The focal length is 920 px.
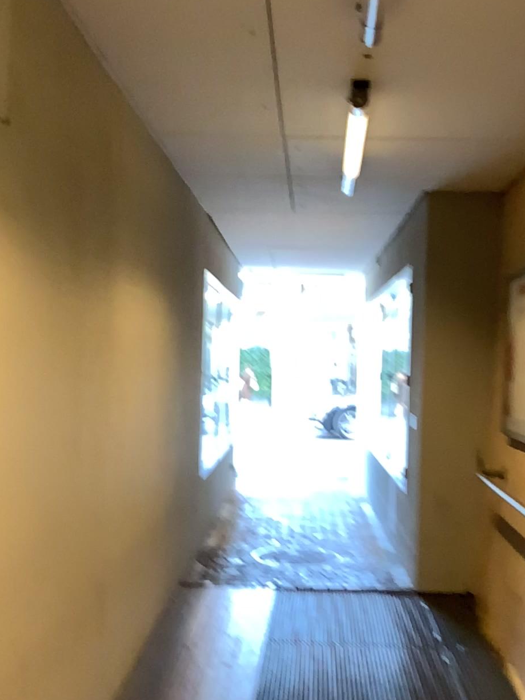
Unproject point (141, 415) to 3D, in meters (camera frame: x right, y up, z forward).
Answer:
(-0.60, -0.33, 4.54)

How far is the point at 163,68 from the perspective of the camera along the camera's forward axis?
11.4 ft

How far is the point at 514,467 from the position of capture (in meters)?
4.79

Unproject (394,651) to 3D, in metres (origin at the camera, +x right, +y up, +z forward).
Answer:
(0.68, -1.55, 4.62)

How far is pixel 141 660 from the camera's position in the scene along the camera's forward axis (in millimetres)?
4416

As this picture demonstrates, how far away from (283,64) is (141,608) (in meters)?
2.71

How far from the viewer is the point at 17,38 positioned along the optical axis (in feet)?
8.26

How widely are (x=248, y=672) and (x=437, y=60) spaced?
2816mm

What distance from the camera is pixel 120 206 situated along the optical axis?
392cm

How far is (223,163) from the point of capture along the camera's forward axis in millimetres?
5022

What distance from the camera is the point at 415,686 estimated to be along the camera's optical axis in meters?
4.15

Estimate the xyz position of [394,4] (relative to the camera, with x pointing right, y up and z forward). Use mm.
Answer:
(390, 1018, 2723)

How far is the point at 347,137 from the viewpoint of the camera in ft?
14.2

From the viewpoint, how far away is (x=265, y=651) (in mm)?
4546
